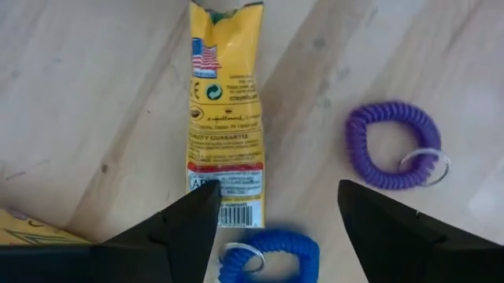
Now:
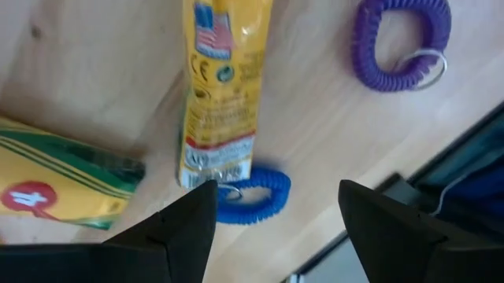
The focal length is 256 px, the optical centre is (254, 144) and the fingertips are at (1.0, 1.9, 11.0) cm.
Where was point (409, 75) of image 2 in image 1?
[415, 173]
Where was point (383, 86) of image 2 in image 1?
[390, 185]
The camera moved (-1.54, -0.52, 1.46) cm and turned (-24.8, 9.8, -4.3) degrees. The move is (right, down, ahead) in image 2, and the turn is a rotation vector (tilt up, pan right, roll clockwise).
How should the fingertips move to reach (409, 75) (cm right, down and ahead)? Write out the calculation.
In image 1: (415, 173)
Lens distortion: small
Without the rotation = (415, 173) rotated by (24.8, -9.8, 4.3) degrees = (365, 72)
Disparity in x = 365 - 409 = -44 px
Pixels from centre = 365 - 254 = 111 px
Depth = (focal length * move right - pixels from centre * move ahead) / disparity = (256 * (-1.54) - 111 * 1.46) / (-44) = (-394.24 - 162.06) / (-44) = -556.3 / (-44) = 12.6 cm
Right of the camera: about 7.8 cm
Down from the camera: about -3.4 cm
Offset = (right, down, depth) - fingertips = (7.8, -3.4, 12.6) - (1.0, 1.9, 11.0) = (6.8, -5.3, 1.6) cm
Would closing now pinch that exact spot? no
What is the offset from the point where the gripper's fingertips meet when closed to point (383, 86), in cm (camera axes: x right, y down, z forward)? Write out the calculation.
In image 1: (390, 185)
Lens distortion: small
Without the rotation = (390, 185) rotated by (24.8, -9.8, 4.3) degrees = (340, 81)
Disparity in x = 340 - 383 = -43 px
Pixels from centre = 340 - 254 = 86 px
Depth = (focal length * move right - pixels from centre * move ahead) / disparity = (256 * (-1.54) - 86 * 1.46) / (-43) = (-394.24 - 125.56) / (-43) = -519.8 / (-43) = 12.1 cm
Right of the camera = (x - centre x) * depth / focal length = (383 - 254) * 12.1 / 256 = 6.1 cm
Down from the camera = (y - centre y) * depth / focal length = (86 - 144) * 12.1 / 256 = -2.7 cm
Offset = (right, down, depth) - fingertips = (6.1, -2.7, 12.1) - (1.0, 1.9, 11.0) = (5.1, -4.6, 1.1) cm
Would closing now pinch that exact spot? no
